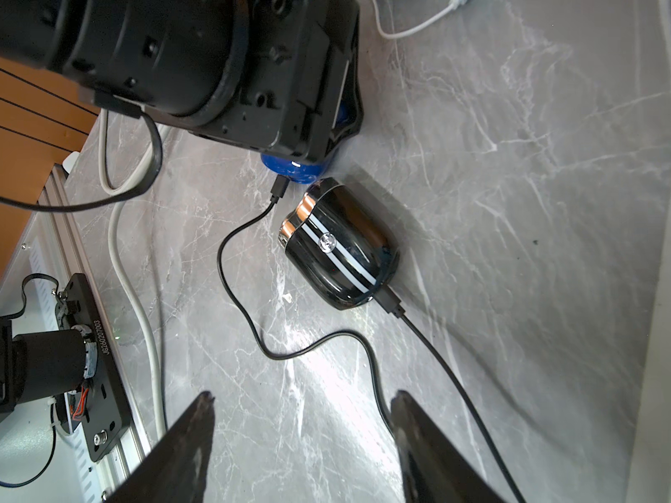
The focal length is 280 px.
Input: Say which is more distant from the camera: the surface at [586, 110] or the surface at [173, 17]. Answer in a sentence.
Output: I think the surface at [586, 110].
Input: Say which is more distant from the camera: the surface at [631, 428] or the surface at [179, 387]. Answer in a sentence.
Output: I think the surface at [179, 387].
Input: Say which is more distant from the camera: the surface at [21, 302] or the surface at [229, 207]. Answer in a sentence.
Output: I think the surface at [21, 302].
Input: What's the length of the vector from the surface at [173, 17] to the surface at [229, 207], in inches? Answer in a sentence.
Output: I get 6.6 inches.
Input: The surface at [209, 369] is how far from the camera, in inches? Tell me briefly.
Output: Depth: 9.0 inches.
